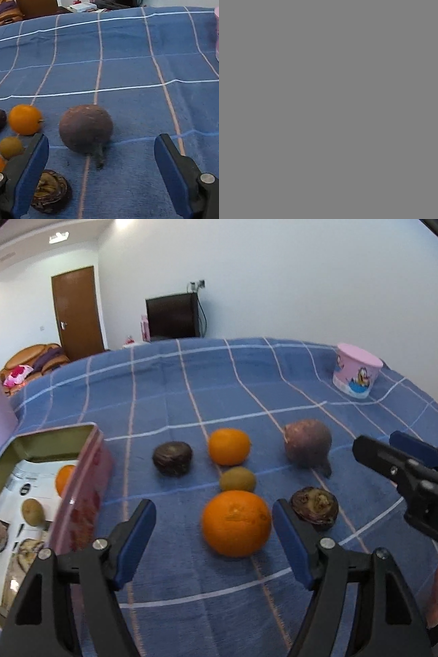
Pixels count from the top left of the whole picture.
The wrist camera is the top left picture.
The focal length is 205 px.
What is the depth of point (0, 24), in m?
2.87
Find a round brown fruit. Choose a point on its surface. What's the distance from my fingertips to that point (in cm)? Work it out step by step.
Where the fingertips would meet: pixel (101, 139), depth ≈ 12.9 cm
Round brown fruit: pixel (86, 127), depth ≈ 16.9 cm
Forward = object depth − fingertip depth = 16.9 − 12.9 = 4.0 cm
Right of the fingertips ≈ -1.3 cm
Down from the fingertips ≈ 0.0 cm
Straight-line distance = √(forward² + right² + down²) = √(4.0² + (-1.3)² + 0.0²) = 4.2 cm
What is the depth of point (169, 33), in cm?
34.9
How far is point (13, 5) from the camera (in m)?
3.24
